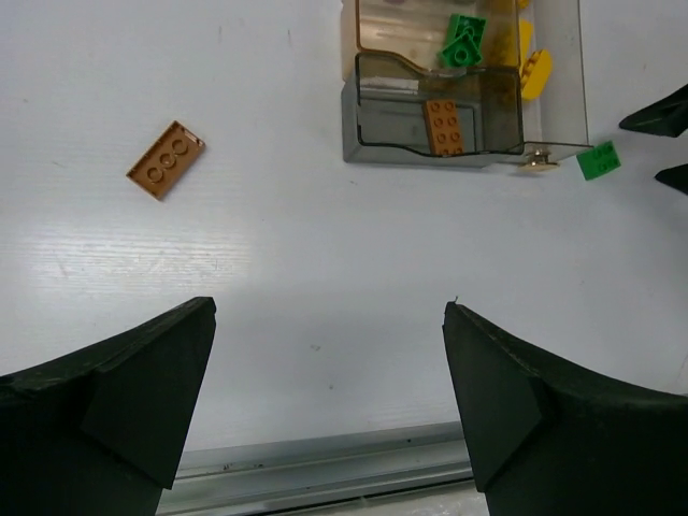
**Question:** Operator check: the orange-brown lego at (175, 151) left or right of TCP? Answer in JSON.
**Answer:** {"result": "left"}

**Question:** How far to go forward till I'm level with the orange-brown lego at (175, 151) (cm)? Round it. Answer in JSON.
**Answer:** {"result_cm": 22}

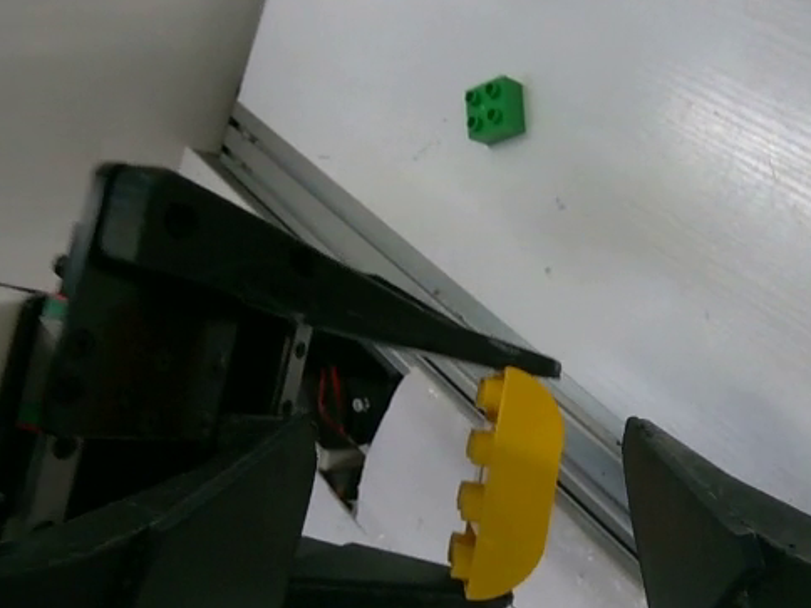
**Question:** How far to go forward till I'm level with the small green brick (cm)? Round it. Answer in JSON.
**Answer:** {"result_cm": 29}

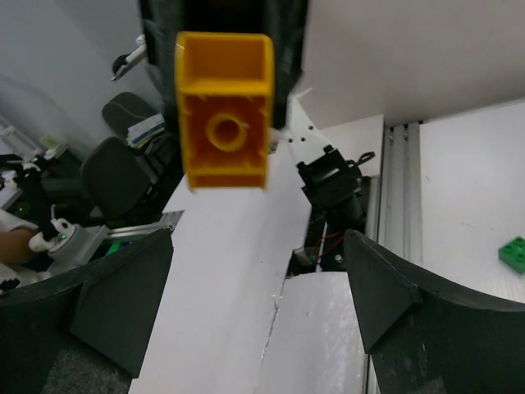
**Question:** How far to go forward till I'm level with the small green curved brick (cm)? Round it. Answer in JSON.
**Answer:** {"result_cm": 11}

